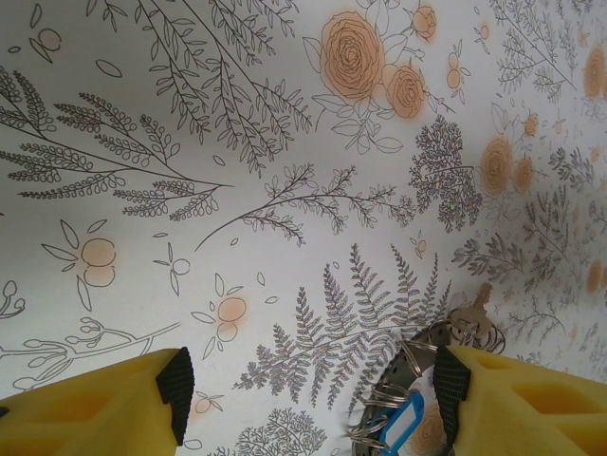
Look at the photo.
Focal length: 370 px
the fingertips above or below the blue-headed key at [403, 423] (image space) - Above.
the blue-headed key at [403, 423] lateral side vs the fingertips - Right.
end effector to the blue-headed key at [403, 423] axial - 9 centimeters.
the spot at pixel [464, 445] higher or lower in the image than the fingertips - Lower.
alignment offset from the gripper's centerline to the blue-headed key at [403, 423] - Right 6 centimeters, down 15 centimeters.
